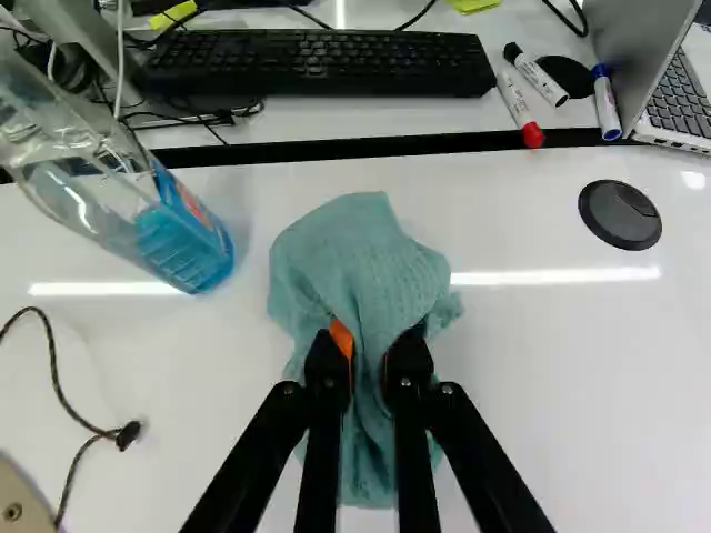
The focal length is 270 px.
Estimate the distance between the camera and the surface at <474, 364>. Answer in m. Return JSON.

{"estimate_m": 0.234}

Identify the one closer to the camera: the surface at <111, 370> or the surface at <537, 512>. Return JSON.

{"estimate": "surface at <537, 512>"}

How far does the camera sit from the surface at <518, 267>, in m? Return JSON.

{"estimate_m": 0.266}

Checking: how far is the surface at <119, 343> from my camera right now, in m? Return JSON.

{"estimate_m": 0.243}

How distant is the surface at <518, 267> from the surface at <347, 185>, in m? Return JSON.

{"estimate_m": 0.201}

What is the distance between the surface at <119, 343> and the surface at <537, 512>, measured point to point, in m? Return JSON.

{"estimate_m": 0.324}

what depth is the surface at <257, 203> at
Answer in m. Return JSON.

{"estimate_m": 0.295}

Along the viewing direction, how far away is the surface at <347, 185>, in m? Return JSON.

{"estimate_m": 0.302}

